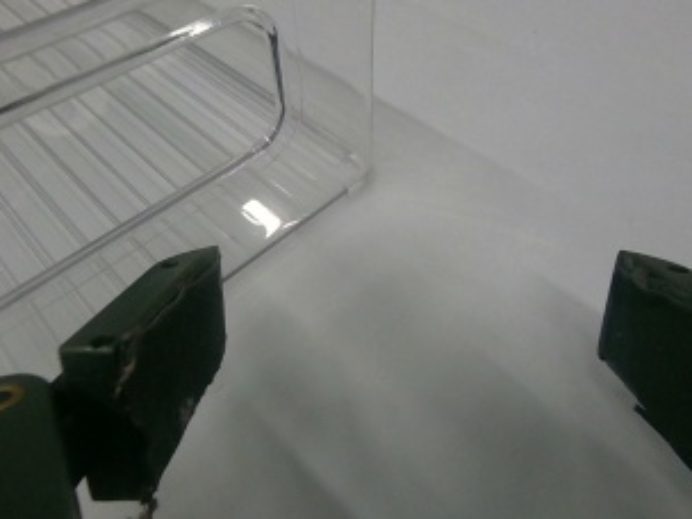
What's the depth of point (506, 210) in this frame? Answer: That's 0.152 metres.
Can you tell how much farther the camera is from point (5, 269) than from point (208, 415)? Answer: That's about 0.028 metres.
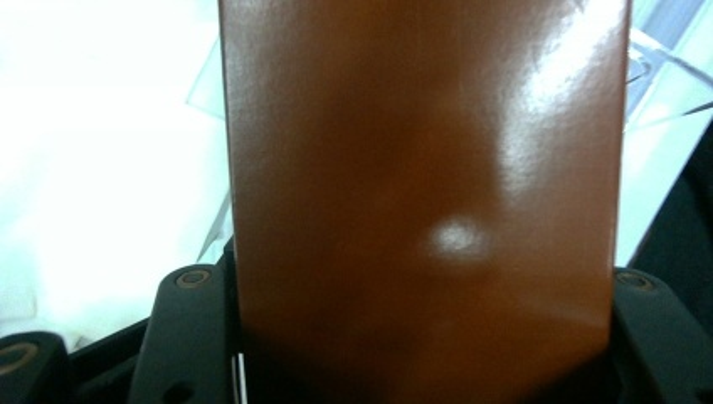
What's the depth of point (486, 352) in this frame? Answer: That's 0.066 metres.
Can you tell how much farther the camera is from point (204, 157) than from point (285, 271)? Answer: That's about 0.162 metres.
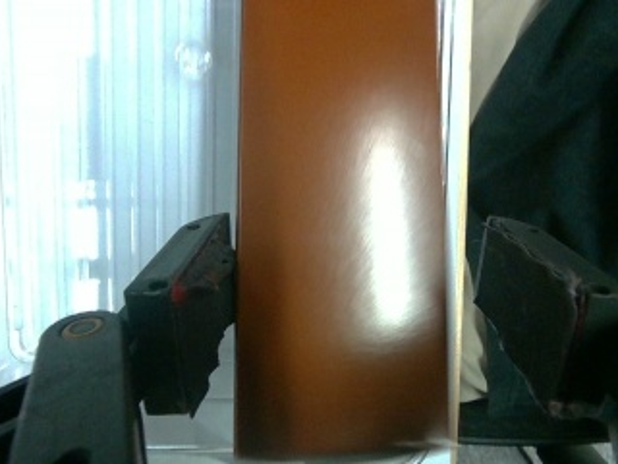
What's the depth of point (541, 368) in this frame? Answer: That's 0.077 metres.
